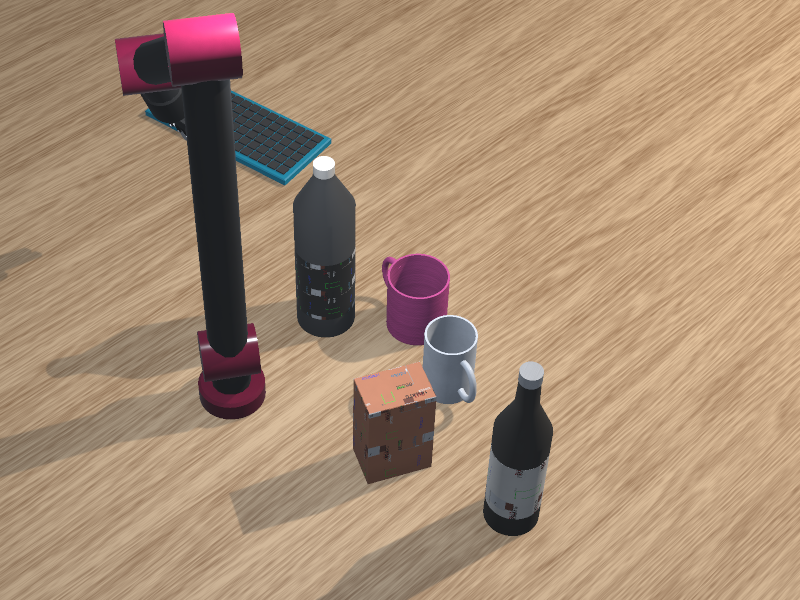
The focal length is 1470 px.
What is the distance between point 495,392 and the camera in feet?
7.01

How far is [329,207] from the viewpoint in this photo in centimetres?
201.8

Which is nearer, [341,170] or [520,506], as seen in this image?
[520,506]

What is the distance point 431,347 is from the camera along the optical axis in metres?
2.05

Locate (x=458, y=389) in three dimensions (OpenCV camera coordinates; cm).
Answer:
(8.4, 12.8, 209.7)

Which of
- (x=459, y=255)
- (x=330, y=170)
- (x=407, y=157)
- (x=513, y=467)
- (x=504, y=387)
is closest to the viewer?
(x=513, y=467)

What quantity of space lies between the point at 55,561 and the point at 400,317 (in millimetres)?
600

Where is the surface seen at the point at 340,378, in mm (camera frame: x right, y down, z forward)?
(-87, 115, 2145)

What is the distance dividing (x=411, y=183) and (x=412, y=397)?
599mm

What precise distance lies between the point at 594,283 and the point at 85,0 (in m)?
1.14

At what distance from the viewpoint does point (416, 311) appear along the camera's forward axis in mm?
2136

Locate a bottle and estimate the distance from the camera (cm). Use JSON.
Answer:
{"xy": [325, 252], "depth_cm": 206.3}

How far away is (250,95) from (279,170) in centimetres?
22.0

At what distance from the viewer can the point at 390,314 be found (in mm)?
2176

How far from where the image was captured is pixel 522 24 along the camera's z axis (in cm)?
273.1

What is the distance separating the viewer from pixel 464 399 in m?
2.09

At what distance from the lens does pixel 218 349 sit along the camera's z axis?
78.86 inches
